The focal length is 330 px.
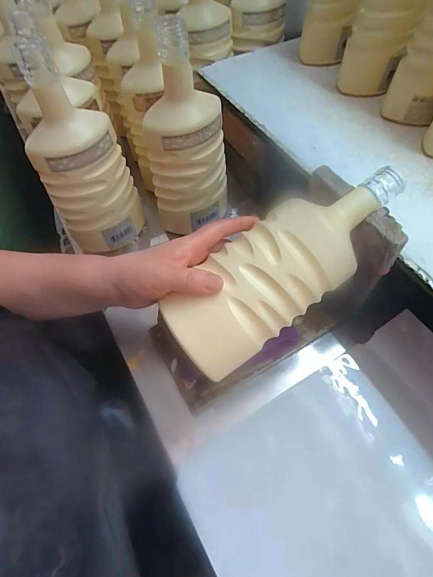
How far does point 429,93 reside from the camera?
38.6 cm

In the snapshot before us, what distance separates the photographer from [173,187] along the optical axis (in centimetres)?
42.0

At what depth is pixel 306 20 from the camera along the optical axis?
467mm

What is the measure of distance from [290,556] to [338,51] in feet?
2.110

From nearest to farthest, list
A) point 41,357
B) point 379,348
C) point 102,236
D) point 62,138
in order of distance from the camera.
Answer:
point 41,357, point 62,138, point 379,348, point 102,236

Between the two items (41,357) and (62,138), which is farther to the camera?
(62,138)

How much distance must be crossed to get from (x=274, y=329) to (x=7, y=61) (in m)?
0.503

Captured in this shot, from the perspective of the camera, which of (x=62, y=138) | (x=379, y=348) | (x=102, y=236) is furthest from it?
(x=102, y=236)

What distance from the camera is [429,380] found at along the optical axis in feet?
1.200

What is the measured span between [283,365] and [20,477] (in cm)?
28.2

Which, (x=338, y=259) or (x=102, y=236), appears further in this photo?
(x=102, y=236)

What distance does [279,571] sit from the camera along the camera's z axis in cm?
30.9

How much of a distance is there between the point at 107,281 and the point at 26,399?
11.9cm

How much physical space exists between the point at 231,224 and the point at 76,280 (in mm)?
164

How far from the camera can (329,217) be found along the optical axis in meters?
0.312

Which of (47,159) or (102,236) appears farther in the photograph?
(102,236)

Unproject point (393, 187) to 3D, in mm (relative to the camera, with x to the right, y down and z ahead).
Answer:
(167, -96, 313)

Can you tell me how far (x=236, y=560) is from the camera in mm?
313

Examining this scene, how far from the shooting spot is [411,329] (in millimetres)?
383

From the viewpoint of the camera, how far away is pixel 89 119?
0.363m

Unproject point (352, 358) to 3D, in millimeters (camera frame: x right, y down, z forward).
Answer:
(164, 84, 399)

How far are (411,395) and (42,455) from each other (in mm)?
368

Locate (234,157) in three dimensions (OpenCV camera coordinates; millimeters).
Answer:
(29, -212, 528)
